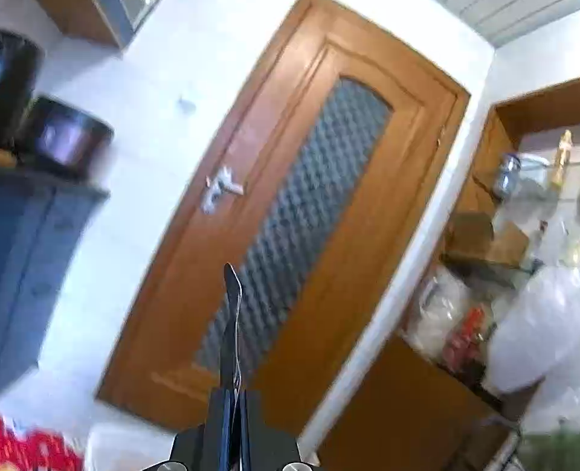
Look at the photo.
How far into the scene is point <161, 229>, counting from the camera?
Around 4.3 ft
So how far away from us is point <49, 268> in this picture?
Around 3.4 ft
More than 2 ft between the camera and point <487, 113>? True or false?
True
